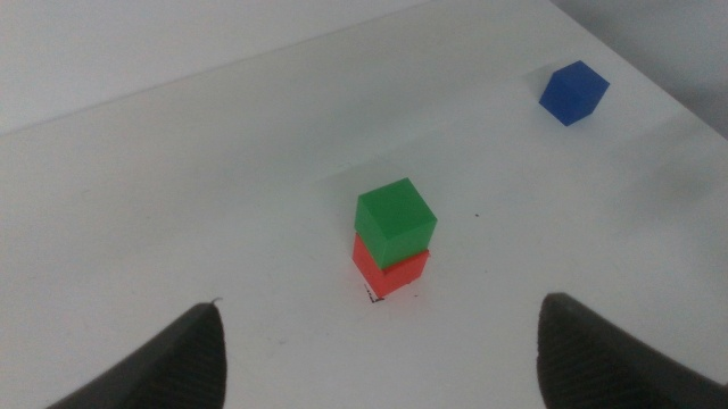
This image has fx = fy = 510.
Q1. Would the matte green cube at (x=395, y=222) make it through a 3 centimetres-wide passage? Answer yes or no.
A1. no

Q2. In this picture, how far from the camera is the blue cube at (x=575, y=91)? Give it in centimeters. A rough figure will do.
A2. 61 centimetres

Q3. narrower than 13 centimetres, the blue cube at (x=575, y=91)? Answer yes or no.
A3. yes

